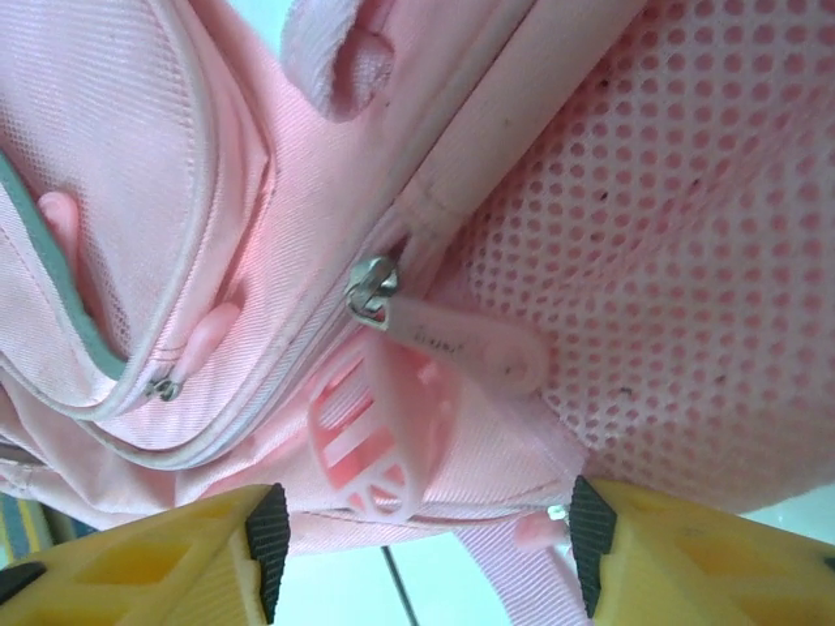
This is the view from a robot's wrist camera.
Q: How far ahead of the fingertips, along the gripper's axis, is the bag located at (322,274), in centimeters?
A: 3.3 centimeters
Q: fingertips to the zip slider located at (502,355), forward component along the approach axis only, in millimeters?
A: 7 millimeters
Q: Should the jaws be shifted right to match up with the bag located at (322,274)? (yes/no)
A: no
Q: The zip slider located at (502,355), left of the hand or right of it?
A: right
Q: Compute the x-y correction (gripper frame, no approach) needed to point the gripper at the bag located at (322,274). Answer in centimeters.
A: left by 2.2 centimeters, up by 3.2 centimeters
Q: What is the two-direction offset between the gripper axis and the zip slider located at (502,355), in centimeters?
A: right by 1.2 centimeters, up by 2.8 centimeters
